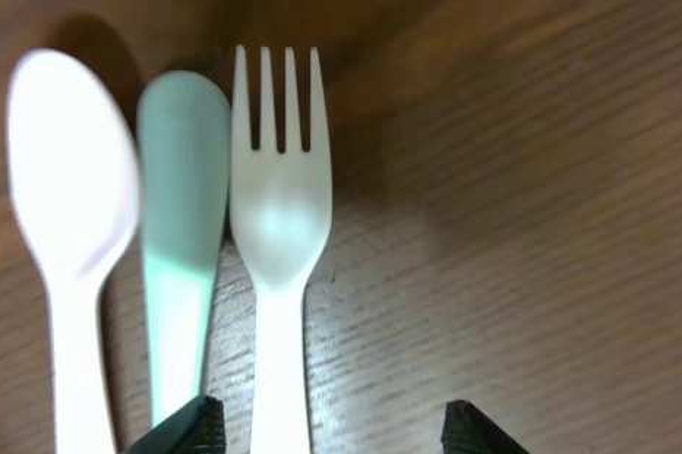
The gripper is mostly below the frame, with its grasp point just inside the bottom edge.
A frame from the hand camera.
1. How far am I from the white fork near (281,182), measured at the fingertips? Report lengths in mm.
63
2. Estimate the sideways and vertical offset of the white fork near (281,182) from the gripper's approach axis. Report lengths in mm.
left by 13 and up by 39
